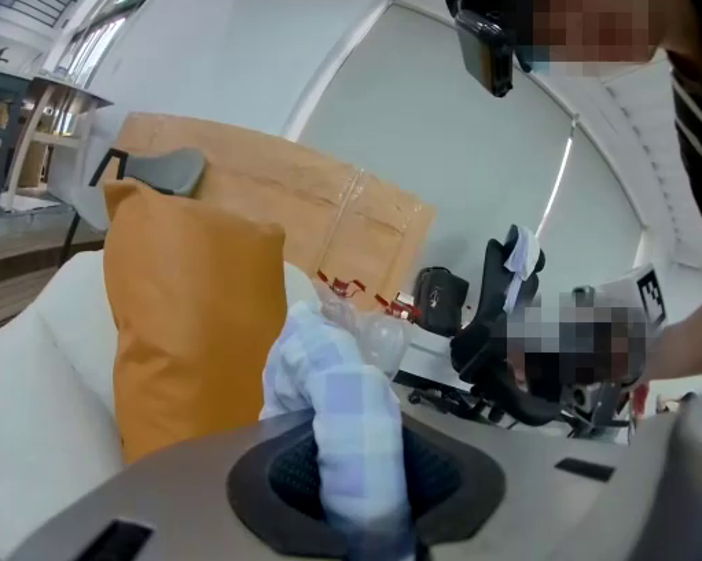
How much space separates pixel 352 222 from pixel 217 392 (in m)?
0.855

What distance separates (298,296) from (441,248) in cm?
100.6

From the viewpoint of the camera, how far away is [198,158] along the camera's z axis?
82.5 cm

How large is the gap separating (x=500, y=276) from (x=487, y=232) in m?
0.433

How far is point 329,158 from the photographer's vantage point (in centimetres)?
89.9

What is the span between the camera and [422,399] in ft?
3.307

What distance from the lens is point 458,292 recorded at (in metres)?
1.185

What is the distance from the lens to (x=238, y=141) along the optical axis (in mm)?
860

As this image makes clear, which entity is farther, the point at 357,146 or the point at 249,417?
the point at 357,146

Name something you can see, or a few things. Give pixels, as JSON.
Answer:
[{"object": "cloth", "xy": [335, 402]}]

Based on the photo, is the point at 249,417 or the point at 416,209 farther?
the point at 416,209

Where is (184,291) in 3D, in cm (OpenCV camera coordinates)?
(-22.6, 1.1, 24.0)

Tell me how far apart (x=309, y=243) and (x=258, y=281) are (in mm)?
649

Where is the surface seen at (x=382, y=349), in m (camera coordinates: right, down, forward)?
(0.128, 0.278, 0.799)

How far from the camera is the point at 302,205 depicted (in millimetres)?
928

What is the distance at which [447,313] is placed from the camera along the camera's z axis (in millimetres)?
1134

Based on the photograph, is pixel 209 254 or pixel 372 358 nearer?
pixel 209 254

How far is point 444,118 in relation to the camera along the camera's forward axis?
1053 mm
